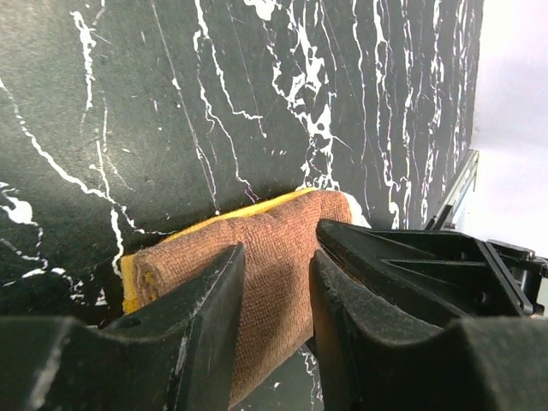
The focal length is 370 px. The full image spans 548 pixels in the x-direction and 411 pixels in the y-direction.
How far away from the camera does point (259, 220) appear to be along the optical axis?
15.7 centimetres

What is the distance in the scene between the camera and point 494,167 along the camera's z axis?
27.86 inches

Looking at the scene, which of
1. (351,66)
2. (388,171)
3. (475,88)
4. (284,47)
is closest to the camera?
(284,47)

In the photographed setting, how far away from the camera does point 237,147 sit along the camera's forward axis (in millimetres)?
174

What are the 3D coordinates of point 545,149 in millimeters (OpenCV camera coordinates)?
(477, -99, 638)

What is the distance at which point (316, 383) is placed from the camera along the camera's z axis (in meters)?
0.295

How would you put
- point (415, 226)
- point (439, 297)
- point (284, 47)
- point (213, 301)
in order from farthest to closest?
point (415, 226)
point (284, 47)
point (439, 297)
point (213, 301)

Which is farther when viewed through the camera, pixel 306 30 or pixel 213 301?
pixel 306 30

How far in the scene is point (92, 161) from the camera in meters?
0.120

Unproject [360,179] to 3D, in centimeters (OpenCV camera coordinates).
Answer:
(7.0, -2.1, 29.5)

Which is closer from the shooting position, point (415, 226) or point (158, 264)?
point (158, 264)

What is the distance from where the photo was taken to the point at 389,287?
159 mm

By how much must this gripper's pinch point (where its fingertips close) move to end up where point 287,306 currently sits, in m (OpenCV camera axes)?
(0.006, 0.024, 0.011)

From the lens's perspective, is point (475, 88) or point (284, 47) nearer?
point (284, 47)

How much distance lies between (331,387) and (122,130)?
0.103 metres

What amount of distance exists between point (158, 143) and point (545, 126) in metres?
0.708

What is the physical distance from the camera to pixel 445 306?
14.7 cm

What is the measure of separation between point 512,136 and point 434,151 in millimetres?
300

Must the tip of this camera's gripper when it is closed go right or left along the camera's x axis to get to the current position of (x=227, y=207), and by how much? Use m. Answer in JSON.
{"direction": "left", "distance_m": 0.022}

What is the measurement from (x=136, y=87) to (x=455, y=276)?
0.515 feet

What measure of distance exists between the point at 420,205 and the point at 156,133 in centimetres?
39.4

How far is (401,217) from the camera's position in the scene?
403 millimetres

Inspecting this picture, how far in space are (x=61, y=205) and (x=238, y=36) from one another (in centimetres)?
10.2

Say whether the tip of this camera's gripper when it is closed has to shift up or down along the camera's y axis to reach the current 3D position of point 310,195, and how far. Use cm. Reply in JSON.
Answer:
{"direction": "up", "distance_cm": 2.5}

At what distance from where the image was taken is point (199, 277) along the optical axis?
0.357 feet

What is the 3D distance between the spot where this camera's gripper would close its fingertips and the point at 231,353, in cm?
4.0

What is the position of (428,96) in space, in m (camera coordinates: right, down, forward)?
(0.172, -0.121, 0.407)
